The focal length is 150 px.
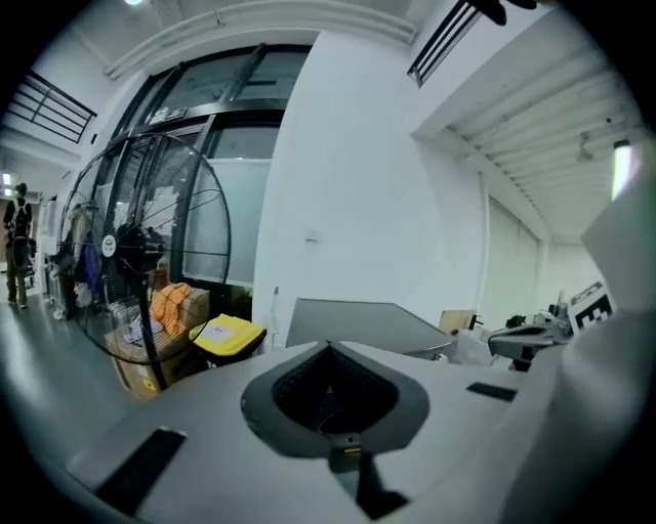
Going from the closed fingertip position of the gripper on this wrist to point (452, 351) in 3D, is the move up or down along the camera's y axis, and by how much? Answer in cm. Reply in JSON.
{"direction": "down", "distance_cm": 25.4}

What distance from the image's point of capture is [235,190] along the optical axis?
50.63 inches

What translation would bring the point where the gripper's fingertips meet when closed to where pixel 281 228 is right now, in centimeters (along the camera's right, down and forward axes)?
(-32.4, -31.3, 93.3)

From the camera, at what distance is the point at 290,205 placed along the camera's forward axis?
1.041 meters

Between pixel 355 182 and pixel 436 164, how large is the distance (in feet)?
3.098

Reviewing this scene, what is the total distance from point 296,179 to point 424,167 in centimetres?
118.1

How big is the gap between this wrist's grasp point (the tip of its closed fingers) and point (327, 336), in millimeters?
383

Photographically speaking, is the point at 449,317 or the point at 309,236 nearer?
the point at 309,236

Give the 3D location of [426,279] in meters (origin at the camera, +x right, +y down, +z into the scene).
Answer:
(0.894, 0.127, 1.237)

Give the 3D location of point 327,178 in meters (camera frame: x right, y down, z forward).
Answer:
(0.007, -0.649, 1.059)

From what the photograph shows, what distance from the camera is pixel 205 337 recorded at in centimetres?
72.4

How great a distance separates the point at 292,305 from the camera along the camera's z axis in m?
1.087

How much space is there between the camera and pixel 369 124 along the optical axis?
3.483ft

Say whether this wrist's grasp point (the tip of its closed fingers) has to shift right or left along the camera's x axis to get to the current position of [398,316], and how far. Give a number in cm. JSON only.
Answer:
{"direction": "right", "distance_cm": 33.0}

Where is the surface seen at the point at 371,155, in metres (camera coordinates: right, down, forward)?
(0.370, -0.913, 1.087)

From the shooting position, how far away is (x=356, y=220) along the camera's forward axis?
3.638 ft

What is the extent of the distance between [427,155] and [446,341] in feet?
5.369

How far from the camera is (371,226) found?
1128mm

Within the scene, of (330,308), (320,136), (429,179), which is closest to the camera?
(330,308)

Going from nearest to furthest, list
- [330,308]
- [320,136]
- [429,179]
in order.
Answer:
1. [330,308]
2. [320,136]
3. [429,179]

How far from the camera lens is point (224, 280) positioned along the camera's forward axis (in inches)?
52.27

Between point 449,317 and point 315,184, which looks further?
point 449,317

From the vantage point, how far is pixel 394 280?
1.187m

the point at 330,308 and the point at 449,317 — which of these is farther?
the point at 449,317

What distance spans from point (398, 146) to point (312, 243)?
3.853 feet

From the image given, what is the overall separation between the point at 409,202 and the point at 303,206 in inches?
34.36

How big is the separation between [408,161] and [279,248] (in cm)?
134.1
